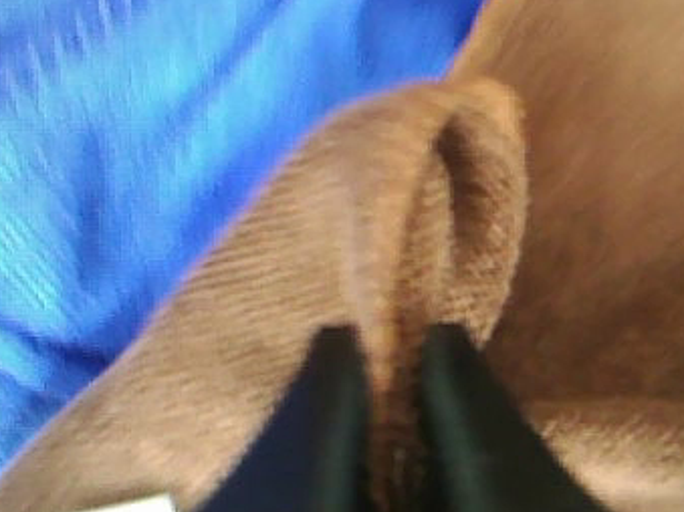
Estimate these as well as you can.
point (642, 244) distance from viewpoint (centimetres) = 14.6
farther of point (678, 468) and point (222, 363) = point (678, 468)
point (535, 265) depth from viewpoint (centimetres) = 14.6
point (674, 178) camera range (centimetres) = 14.4
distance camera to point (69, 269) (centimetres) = 14.4
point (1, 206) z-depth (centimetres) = 13.6
